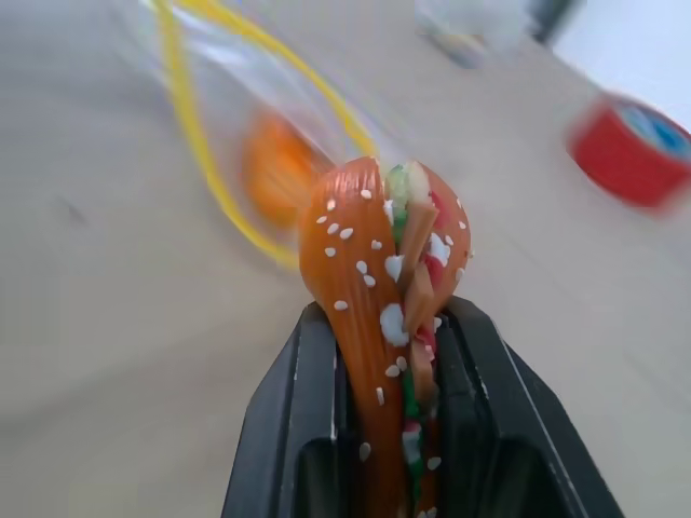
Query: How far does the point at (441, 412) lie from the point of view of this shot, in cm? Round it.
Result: 6cm.
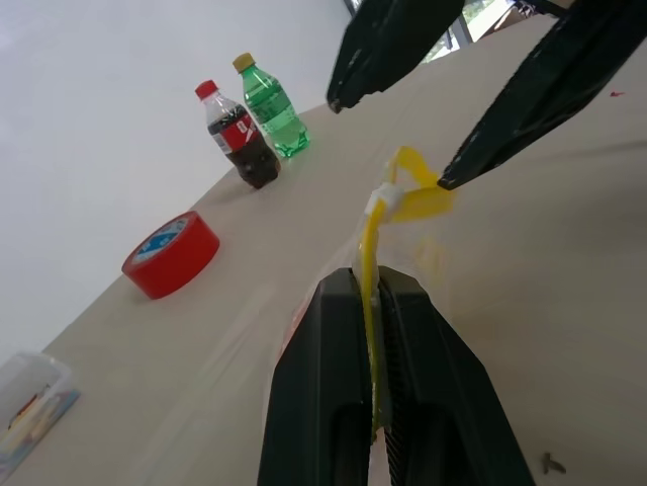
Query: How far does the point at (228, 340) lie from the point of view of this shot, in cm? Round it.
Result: 30cm.
